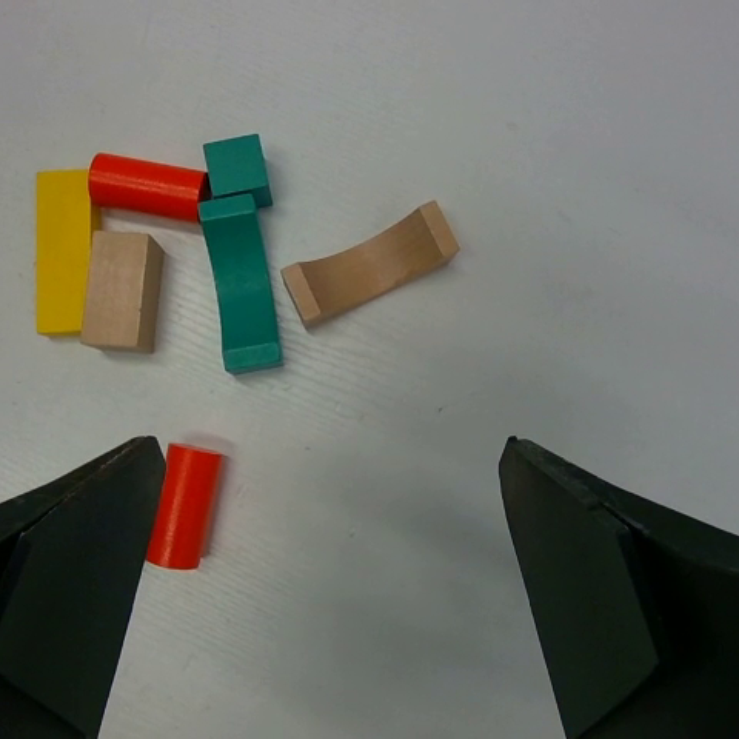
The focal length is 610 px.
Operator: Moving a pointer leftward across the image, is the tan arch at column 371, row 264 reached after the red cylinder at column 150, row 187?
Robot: no
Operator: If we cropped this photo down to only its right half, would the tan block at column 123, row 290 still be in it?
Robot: no
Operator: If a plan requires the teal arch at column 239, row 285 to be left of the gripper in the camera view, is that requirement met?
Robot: yes
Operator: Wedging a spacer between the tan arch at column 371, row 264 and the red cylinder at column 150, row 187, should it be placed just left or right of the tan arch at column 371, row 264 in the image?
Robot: left
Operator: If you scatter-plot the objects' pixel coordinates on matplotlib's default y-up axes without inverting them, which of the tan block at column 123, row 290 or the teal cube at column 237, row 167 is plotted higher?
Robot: the tan block
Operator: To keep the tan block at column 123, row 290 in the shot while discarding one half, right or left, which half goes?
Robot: right
